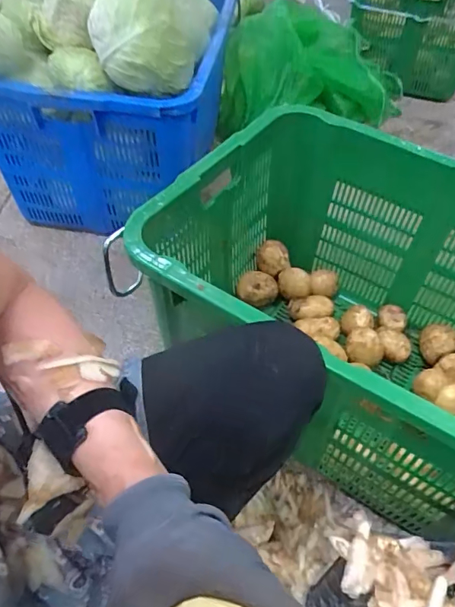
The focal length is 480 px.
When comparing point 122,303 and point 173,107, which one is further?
point 122,303

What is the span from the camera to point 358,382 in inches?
19.38

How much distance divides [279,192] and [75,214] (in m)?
0.476

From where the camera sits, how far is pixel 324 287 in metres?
1.029

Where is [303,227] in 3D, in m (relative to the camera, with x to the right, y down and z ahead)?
(0.165, -0.165, 1.038)

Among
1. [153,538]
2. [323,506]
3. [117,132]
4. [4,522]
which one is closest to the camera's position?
[153,538]

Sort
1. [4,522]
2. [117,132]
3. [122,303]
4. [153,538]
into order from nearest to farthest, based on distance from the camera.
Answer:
[153,538], [4,522], [117,132], [122,303]

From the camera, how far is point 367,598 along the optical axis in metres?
0.416

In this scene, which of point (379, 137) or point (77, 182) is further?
point (77, 182)

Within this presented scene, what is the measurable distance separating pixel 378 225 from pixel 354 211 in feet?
0.177

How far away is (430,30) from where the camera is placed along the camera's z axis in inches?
75.59

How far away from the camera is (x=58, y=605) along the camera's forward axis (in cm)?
39.9

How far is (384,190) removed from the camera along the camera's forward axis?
88.8 cm

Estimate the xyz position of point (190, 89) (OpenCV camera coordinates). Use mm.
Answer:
(-68, -397, 904)

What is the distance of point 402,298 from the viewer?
103.4 centimetres

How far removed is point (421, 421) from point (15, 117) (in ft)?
2.937

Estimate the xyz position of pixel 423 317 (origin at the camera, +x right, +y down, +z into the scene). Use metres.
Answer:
(0.411, 0.030, 0.986)

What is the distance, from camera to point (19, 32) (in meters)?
0.906

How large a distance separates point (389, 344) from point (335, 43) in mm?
1349

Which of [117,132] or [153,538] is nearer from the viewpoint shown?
[153,538]

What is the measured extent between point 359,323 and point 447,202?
0.273 metres

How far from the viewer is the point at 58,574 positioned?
39.3cm

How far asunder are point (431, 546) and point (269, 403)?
0.216 meters
